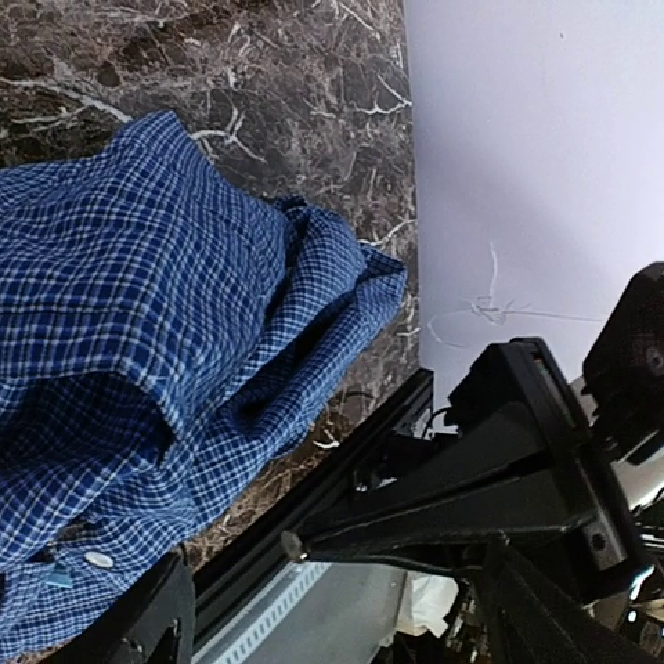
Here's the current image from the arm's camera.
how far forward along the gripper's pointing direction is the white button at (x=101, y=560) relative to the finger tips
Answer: about 0.054m
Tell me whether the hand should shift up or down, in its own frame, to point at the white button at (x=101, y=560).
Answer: down
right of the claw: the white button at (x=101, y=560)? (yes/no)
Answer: no
